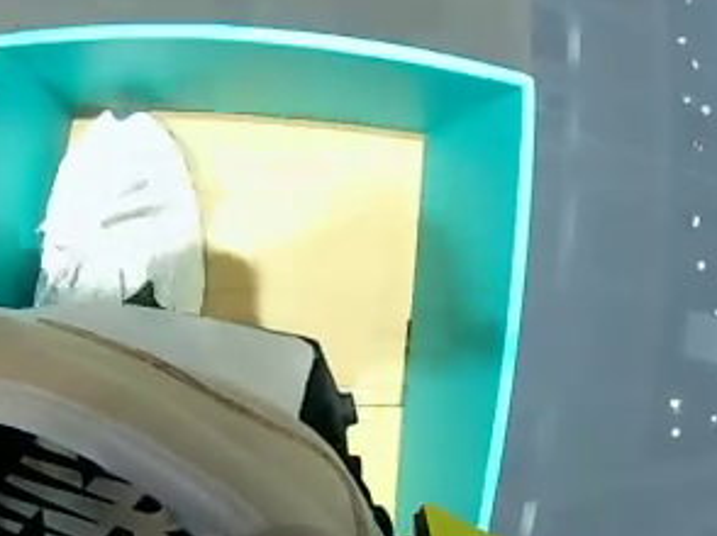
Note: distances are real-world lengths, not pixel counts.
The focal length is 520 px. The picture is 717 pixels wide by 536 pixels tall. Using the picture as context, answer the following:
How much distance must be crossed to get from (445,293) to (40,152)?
0.290 meters

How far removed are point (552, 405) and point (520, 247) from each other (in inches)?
8.97

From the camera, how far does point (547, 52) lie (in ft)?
1.373

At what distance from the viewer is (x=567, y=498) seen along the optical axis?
434 mm

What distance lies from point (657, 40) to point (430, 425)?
0.456m

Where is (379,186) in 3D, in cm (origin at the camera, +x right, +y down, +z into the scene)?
(1.5, -6.1, 38.2)

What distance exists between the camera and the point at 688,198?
0.455 metres

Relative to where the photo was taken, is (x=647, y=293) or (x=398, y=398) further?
(x=647, y=293)

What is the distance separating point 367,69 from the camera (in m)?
0.264

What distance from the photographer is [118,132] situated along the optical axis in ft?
0.946

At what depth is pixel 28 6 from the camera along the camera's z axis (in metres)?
0.327

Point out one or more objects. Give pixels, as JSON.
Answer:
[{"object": "shoe", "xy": [30, 490]}]

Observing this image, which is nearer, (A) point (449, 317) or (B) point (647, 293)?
(A) point (449, 317)

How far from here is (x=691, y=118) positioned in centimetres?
45.6

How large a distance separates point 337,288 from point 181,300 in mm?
115

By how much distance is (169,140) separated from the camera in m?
0.310

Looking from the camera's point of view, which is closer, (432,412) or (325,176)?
(432,412)

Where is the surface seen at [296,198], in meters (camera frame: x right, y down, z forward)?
(-0.045, -0.051, 0.371)
